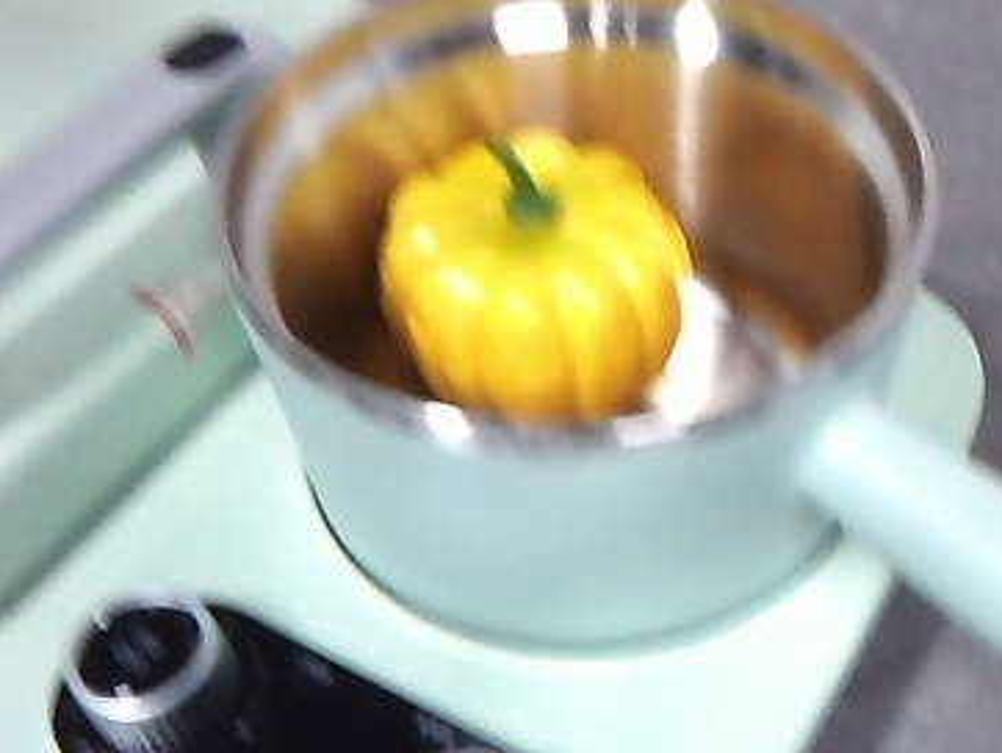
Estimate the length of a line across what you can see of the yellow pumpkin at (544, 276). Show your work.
Real size ≈ 7.6 cm
Edge pixels: (382, 245), (678, 302)
Size in pixels = sqrt((678 - 382)^2 + (302 - 245)^2) = 301 px
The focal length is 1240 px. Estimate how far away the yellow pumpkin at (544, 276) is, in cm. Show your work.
Distance from the camera = focal length * real size / size in pixels = 1240 * 7.6 / 301 = 31.3 cm
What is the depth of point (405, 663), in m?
0.300
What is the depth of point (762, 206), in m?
0.332
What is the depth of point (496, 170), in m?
0.325
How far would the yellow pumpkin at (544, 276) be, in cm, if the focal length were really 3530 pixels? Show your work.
Distance from the camera = focal length * real size / size in pixels = 3530 * 7.6 / 301 = 89.1 cm
